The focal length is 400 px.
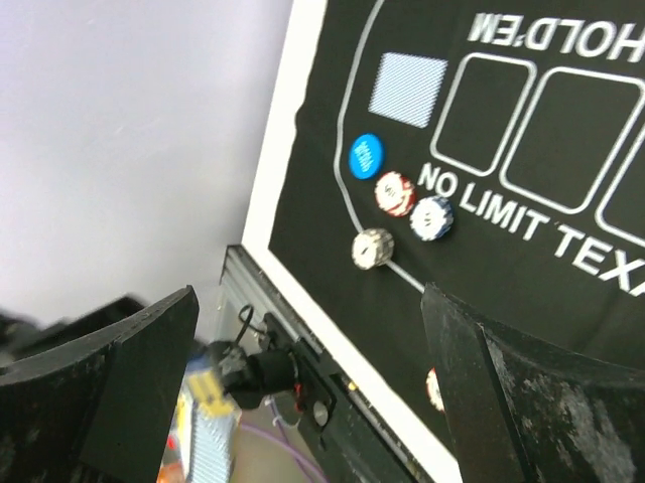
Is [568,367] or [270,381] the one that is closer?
[568,367]

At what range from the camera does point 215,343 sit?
534 mm

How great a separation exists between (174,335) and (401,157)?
1.108ft

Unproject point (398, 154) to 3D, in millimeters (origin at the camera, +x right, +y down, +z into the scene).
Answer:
(78, -94, 418)

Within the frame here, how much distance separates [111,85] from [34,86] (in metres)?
0.088

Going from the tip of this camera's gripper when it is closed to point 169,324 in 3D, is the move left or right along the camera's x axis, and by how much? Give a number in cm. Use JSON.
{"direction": "left", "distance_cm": 4.2}

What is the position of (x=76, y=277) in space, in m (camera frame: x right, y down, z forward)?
(-0.411, 0.055, 0.646)

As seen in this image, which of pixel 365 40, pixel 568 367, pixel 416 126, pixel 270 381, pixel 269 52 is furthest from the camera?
pixel 269 52

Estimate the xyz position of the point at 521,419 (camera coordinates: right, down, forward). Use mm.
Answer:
(38, 34, 76)

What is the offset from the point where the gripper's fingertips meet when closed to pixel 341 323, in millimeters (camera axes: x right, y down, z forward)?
(26, 82, 355)

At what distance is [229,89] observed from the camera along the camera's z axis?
0.631 meters

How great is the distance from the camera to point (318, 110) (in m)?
0.530

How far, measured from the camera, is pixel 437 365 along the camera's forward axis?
130mm

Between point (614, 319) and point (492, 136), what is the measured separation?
0.548 feet

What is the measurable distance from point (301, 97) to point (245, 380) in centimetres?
39.4

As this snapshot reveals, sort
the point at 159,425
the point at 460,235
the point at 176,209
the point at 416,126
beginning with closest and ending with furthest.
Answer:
the point at 159,425, the point at 460,235, the point at 416,126, the point at 176,209

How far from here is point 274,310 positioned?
639 millimetres

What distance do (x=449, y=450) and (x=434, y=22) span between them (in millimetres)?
411

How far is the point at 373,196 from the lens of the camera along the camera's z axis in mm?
451

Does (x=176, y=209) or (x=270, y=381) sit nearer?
(x=270, y=381)

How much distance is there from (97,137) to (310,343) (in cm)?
42.8

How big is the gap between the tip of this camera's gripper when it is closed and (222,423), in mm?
131

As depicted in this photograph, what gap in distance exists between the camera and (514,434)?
79 millimetres

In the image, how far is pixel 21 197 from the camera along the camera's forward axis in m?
0.550

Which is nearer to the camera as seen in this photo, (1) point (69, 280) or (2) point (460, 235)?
(2) point (460, 235)

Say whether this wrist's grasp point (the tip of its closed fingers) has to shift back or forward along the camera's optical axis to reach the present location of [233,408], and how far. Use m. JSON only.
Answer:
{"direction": "forward", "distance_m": 0.097}

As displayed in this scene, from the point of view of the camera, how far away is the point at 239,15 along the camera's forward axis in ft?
1.920
